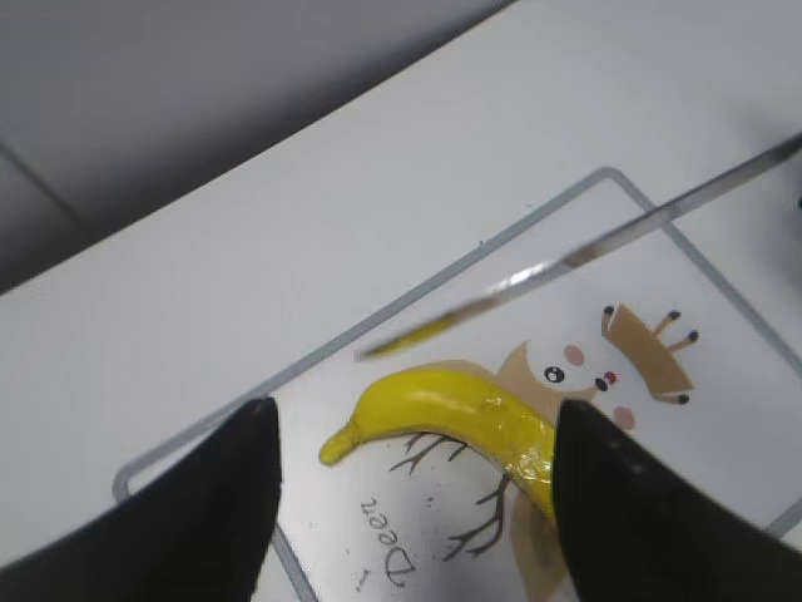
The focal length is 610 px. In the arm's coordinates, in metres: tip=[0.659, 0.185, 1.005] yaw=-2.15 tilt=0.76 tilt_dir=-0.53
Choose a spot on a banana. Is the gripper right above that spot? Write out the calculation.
Banana: pixel (464, 406)
Spot straight below the gripper: (428, 510)
Gap right in the picture: about 0.019 m
Gap up in the picture: about 0.048 m
Picture right, in the arm's axes = (cos(yaw), sin(yaw)) = (cos(-2.15), sin(-2.15)) = (-0.547, -0.837)
Picture up, in the arm's axes = (-sin(yaw), cos(yaw)) = (0.837, -0.547)
Move = gap right * picture right + gap up * picture up = 0.019 * (-0.547, -0.837) + 0.048 * (0.837, -0.547) = (0.030, -0.042) m
New position = tip + move = (0.659, 0.185) + (0.030, -0.042) = (0.689, 0.143) m
Distance to move = sqrt(0.030^2 + (-0.042)^2) = 0.052 m
Lined up (within 0.02 m)? 0.052 >= 0.02, so no
